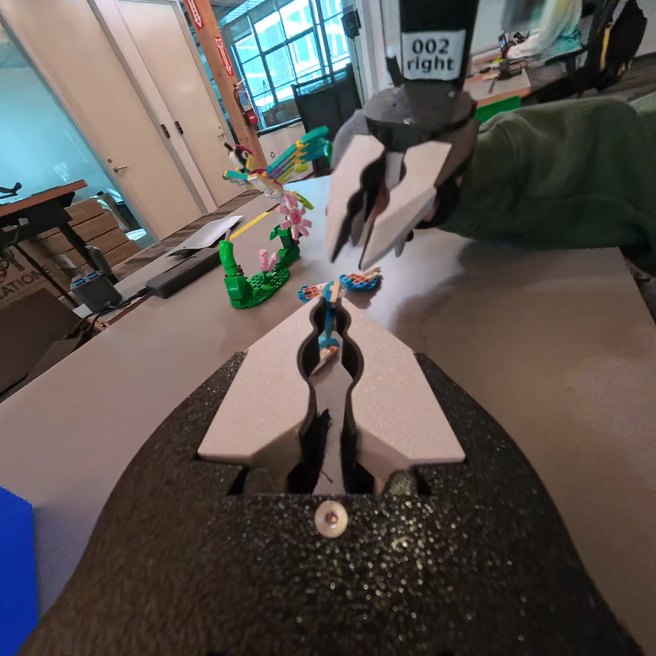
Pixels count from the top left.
Prompt: I want to know how far the grey table seen at (497, 355) is from the camera.
Options: 19 cm | 12 cm
Response: 19 cm

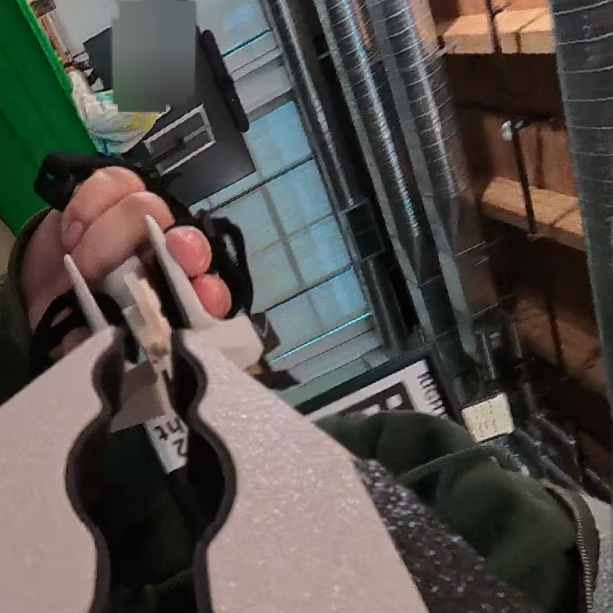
Prompt: I want to know how far the spot at (222, 289) is from the camera.
Options: 44 cm | 22 cm
Response: 22 cm

